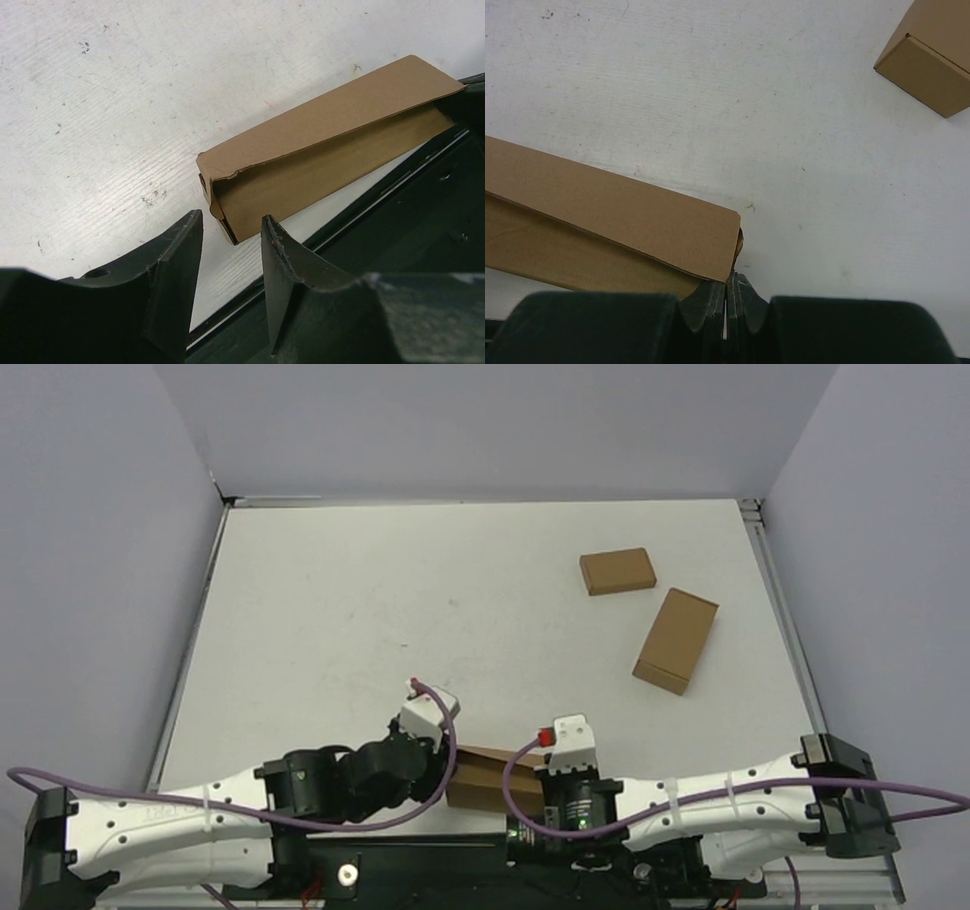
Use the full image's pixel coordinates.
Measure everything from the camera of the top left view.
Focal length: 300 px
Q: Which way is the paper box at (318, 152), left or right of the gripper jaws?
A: Right
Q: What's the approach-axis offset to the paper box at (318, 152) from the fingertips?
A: 6.1 cm
